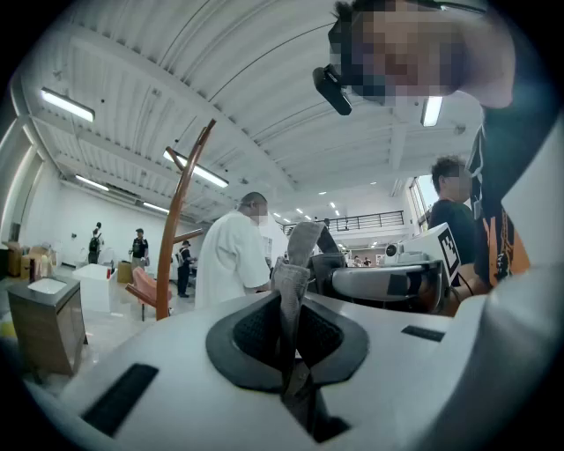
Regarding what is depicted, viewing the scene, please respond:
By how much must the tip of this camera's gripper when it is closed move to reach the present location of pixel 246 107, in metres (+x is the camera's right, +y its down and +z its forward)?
(-0.459, -1.494, 1.173)

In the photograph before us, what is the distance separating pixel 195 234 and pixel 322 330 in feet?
1.376

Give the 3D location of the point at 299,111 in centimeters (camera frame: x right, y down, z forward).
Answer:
(19.7, -139.3, 134.0)

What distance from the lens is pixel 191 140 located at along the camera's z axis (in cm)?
170.3

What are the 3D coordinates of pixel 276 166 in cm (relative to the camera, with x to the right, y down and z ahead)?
(-12.8, -108.8, 235.4)

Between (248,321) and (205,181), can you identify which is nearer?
(248,321)

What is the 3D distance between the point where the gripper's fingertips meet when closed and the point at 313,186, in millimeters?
2947

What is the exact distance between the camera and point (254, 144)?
1842 millimetres

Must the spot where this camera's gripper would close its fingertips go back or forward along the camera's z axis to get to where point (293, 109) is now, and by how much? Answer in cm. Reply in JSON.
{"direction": "forward", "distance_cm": 121.1}

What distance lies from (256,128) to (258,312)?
211.3 cm

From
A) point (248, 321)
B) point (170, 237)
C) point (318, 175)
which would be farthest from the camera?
point (318, 175)

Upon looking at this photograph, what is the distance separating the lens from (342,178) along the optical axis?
247.9cm

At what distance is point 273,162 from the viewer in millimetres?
2273

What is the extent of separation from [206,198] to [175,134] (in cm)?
238.6

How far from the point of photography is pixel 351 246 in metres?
4.372

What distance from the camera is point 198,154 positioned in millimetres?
382

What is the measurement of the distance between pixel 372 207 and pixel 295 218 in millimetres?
2543

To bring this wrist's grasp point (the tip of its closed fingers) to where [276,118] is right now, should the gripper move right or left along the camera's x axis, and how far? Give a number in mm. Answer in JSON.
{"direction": "left", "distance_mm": 97}

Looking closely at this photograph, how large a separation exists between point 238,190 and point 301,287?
3654mm

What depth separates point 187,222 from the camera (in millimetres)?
4532

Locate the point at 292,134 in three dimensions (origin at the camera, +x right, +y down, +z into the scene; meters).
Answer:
(0.130, -1.307, 1.708)

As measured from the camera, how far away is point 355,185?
7.786ft

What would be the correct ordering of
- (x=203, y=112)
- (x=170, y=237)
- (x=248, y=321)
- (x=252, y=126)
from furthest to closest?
(x=252, y=126) → (x=203, y=112) → (x=170, y=237) → (x=248, y=321)

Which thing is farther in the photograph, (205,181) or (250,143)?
(205,181)

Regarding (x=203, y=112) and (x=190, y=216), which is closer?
(x=203, y=112)

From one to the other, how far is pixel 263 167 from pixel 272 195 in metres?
1.170

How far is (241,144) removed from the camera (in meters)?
1.758
